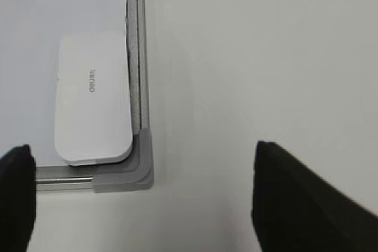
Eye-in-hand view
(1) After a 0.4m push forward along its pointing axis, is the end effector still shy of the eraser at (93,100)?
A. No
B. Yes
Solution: A
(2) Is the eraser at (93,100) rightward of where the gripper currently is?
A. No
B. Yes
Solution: A
